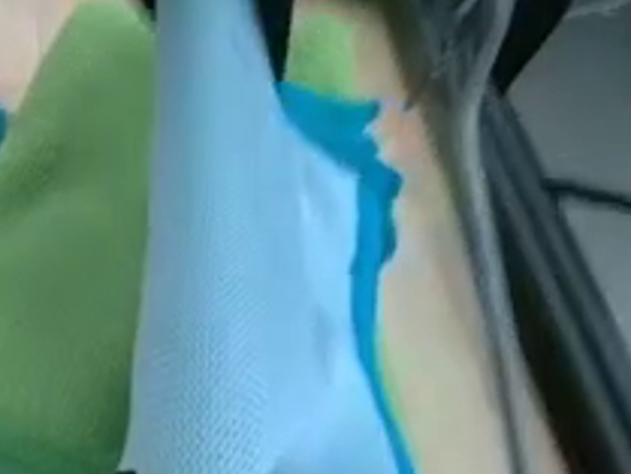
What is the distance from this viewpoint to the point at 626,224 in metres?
2.278

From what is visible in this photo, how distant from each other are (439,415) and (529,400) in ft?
0.126

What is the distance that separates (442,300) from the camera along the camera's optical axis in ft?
1.143

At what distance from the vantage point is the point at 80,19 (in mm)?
259

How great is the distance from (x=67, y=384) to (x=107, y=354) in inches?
0.43

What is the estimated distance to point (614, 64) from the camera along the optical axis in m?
2.798

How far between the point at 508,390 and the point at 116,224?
16.1 cm

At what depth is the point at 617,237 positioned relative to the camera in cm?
223.2

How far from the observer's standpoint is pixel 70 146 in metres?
0.232

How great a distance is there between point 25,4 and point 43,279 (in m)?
0.184

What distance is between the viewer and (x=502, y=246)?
37.4 centimetres

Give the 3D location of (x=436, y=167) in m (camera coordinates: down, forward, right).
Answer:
(-0.026, 0.401, 0.043)

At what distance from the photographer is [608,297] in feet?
6.777

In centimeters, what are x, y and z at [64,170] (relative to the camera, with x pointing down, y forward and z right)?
(-1.6, 22.7, -5.9)

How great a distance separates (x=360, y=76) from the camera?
1.376 feet

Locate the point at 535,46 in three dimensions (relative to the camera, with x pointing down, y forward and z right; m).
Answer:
(-0.088, 0.507, 0.098)
